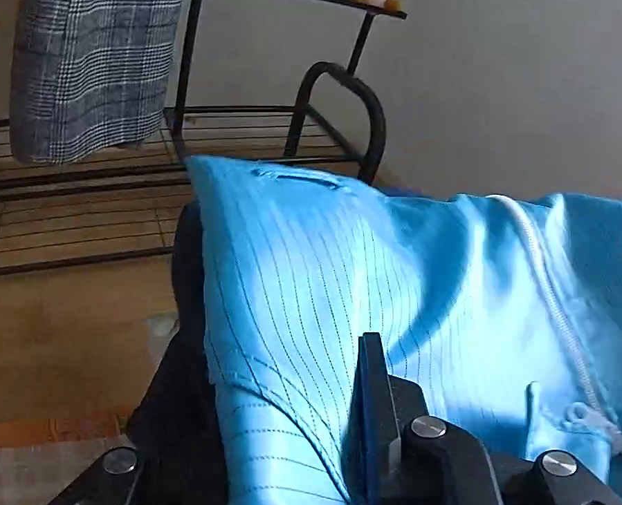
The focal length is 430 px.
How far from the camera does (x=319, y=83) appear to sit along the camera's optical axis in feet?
3.394

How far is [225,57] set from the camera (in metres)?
0.975

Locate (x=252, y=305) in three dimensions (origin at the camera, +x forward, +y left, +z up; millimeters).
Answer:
(92, 13, -12)

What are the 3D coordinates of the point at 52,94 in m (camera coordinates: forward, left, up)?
(0.410, 0.306, 0.181)

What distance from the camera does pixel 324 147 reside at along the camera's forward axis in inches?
37.83

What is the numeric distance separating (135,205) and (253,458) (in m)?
0.925

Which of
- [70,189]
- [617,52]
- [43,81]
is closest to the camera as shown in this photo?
[43,81]

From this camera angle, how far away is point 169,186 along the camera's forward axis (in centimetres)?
96.7

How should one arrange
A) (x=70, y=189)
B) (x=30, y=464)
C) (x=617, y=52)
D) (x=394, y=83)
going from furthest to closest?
(x=394, y=83), (x=70, y=189), (x=617, y=52), (x=30, y=464)

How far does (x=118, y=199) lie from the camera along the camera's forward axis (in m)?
0.895

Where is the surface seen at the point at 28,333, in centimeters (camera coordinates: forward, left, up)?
(62.4, 49.9, -14.6)

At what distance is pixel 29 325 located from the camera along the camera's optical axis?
0.635m

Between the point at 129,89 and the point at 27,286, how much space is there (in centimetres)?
45.0

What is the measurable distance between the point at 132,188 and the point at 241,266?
3.051 ft

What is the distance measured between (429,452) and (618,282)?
140mm

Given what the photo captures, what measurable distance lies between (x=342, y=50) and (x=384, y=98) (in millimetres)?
254

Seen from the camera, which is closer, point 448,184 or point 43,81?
point 43,81

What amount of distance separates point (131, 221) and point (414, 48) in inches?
35.64

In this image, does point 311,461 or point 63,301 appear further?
point 63,301

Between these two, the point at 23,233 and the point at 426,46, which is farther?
the point at 426,46

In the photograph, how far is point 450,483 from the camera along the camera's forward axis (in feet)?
0.204

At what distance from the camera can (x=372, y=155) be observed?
792 mm

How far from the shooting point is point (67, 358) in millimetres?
621
